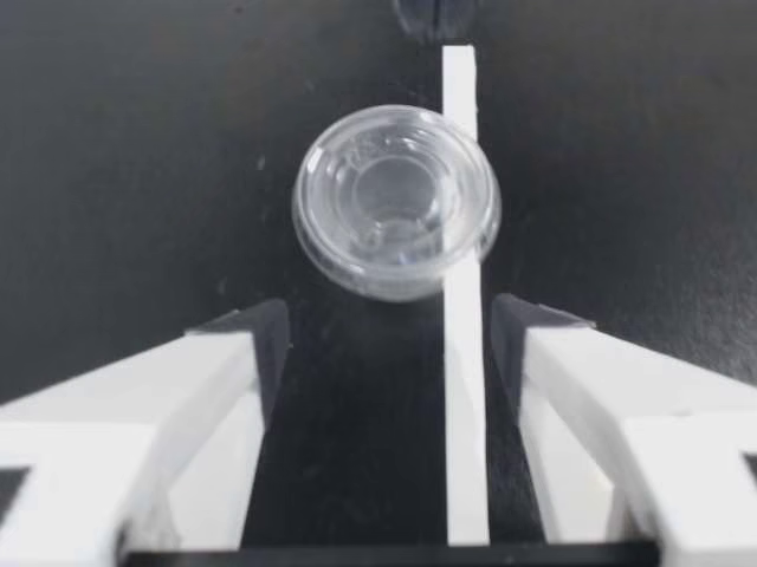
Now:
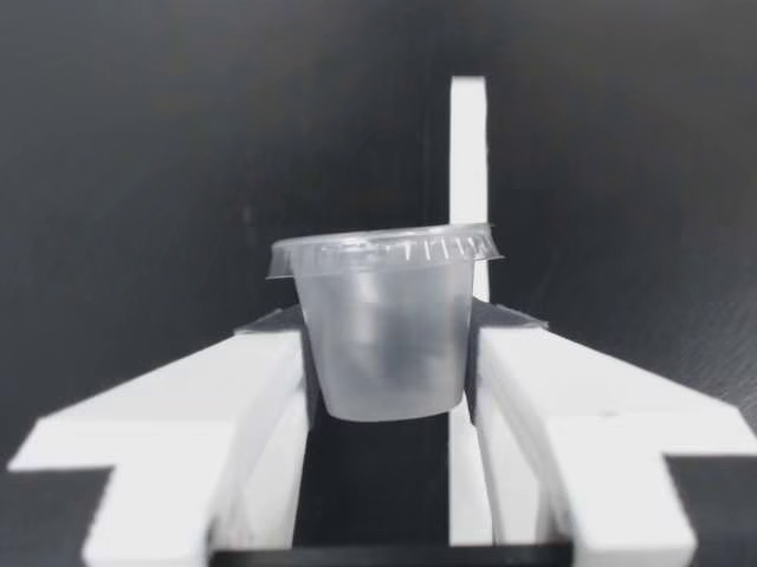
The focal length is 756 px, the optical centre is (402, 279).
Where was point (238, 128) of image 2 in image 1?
[250, 93]
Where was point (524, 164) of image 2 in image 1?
[510, 122]
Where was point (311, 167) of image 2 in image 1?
[317, 127]
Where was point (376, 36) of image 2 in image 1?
[374, 8]
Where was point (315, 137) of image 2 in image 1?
[320, 100]
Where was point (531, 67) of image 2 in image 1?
[516, 35]
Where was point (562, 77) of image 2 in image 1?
[544, 43]
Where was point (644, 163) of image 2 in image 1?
[618, 120]
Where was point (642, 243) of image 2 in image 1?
[616, 192]
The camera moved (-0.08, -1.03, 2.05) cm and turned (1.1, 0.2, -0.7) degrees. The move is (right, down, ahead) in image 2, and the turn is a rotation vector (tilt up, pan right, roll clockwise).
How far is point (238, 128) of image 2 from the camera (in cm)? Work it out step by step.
Same point in image 1: (250, 93)
Lens distortion: small
Corrected for the turn = (250, 93) rotated by (-1.1, -0.2, 0.7) degrees = (250, 106)
Parallax in y = 106 - 128 = -22 px
Pixels from centre = 106 - 279 = -173 px
Depth = (focal length * move down - pixels from centre * move ahead) / parallax = (756 * (-1.03) - (-173) * 2.05) / (-22) = (-778.68 - (-354.65)) / (-22) = -424.03 / (-22) = 19.3 cm
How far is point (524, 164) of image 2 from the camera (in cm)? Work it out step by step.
Same point in image 1: (510, 122)
Lens distortion: small
Corrected for the turn = (510, 122) rotated by (-1.1, -0.2, 0.7) degrees = (509, 138)
Parallax in y = 138 - 164 = -26 px
Pixels from centre = 138 - 279 = -141 px
Depth = (focal length * move down - pixels from centre * move ahead) / parallax = (756 * (-1.03) - (-141) * 2.05) / (-26) = (-778.68 - (-289.05)) / (-26) = -489.63 / (-26) = 18.8 cm
